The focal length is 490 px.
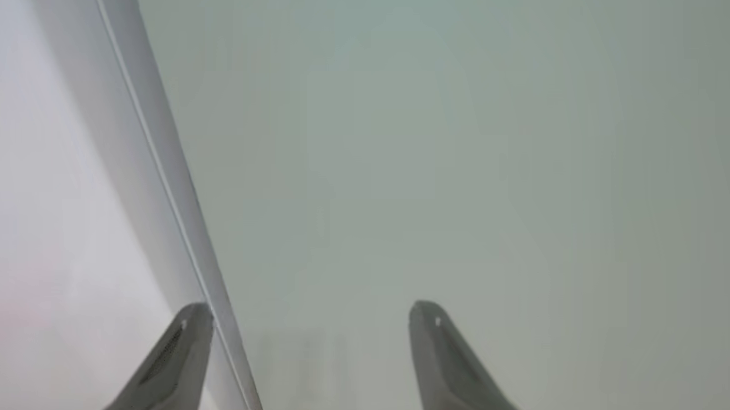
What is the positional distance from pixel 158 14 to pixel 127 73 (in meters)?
0.036

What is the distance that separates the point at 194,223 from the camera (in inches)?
10.81

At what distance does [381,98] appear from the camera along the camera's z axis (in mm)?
228

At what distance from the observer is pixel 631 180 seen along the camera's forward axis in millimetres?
264

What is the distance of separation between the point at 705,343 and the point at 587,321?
9.6 centimetres

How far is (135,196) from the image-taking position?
24.3 centimetres

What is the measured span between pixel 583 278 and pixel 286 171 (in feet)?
0.623

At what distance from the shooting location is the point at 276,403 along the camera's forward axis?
37.6cm

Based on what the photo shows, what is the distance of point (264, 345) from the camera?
12.96 inches

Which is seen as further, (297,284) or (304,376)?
(304,376)

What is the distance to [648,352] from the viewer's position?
1.166ft

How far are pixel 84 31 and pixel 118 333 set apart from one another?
186 millimetres

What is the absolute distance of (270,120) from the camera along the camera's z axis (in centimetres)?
23.0

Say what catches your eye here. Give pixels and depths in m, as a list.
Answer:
- pale green cabinet (517, 129): 0.242 m

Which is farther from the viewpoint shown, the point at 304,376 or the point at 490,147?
the point at 304,376

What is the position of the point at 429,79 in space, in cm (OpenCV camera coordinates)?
(2.7, -5.3, 22.4)

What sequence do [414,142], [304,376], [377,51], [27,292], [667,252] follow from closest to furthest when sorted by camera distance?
[377,51]
[414,142]
[27,292]
[667,252]
[304,376]

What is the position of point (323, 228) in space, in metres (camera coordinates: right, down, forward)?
(-0.023, 0.013, 0.270)
